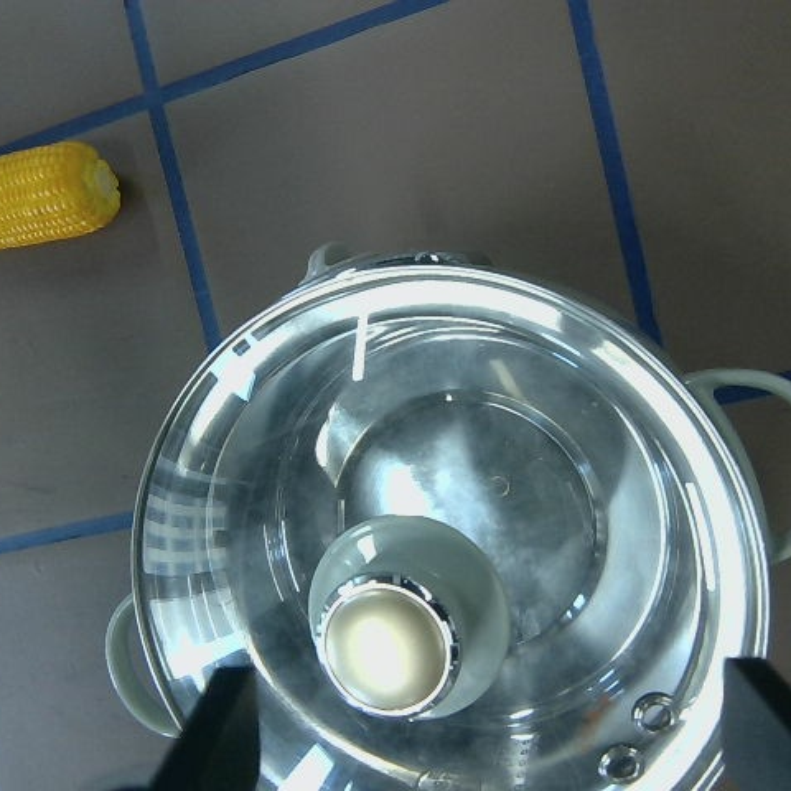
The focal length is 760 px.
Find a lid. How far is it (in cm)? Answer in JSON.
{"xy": [417, 386], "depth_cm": 36.3}
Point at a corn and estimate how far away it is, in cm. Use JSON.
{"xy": [45, 193], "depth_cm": 41.6}
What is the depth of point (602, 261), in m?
0.391
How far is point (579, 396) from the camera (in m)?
0.334
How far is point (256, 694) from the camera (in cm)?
14.4
